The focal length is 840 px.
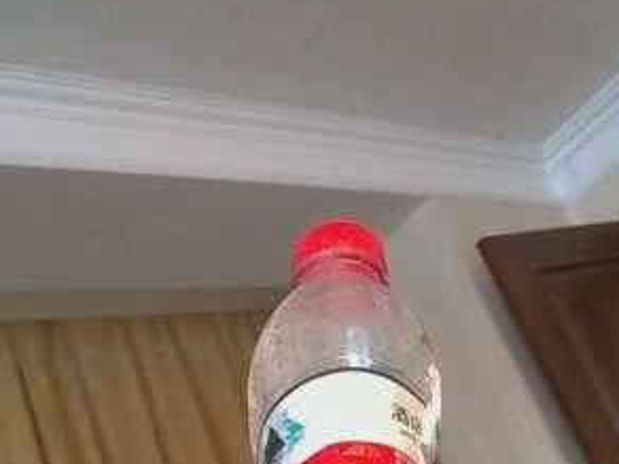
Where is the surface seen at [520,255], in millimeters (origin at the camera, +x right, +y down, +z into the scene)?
(527, 61, 2091)

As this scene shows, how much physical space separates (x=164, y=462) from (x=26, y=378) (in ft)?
1.319

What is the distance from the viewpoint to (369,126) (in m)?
2.215

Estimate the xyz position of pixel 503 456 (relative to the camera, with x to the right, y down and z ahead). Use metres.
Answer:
(0.480, 0.553, 2.000)

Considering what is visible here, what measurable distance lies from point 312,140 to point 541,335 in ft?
2.391

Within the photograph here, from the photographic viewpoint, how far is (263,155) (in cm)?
197.9

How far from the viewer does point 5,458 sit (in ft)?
6.123

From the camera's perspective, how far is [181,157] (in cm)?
183.6

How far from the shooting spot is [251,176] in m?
1.921

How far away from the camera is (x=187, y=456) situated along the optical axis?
2.094 meters

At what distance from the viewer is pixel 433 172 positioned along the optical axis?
2268 millimetres

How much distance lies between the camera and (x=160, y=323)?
2.353 metres

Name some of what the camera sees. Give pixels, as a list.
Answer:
- bottle (346,418)

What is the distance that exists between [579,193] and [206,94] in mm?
1181
